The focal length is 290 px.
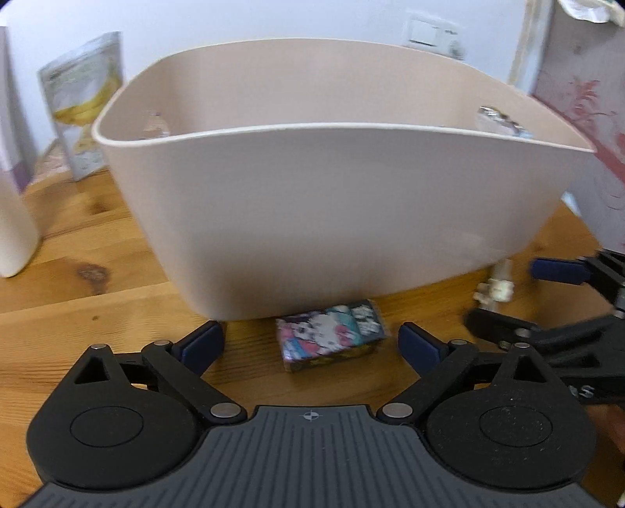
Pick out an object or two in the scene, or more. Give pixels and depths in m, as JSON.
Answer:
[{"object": "tub", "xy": [332, 219], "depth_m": 0.101}, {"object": "small box", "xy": [330, 339], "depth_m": 0.133}, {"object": "worktop", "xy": [98, 324], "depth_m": 0.149}]

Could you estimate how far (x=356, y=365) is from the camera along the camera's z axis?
0.488 ft

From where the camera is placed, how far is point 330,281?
0.135m

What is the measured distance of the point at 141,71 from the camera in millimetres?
131

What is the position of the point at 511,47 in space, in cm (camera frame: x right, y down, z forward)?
(54.6, -56.9, 49.4)

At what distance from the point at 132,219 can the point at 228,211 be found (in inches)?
7.06

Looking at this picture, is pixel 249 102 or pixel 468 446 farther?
pixel 249 102

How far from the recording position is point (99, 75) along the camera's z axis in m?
0.210

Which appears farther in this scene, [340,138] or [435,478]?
[340,138]

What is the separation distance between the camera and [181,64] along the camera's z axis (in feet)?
0.581

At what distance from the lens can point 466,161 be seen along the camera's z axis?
0.293 ft

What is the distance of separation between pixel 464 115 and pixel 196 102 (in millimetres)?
265

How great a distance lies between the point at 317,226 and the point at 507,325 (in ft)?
0.386

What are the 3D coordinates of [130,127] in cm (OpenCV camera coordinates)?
(-9.0, -6.3, 11.4)

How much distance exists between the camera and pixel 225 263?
0.110 meters

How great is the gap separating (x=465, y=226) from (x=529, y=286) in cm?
13.1

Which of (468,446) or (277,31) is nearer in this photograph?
(468,446)

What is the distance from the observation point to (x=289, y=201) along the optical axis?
0.296 ft
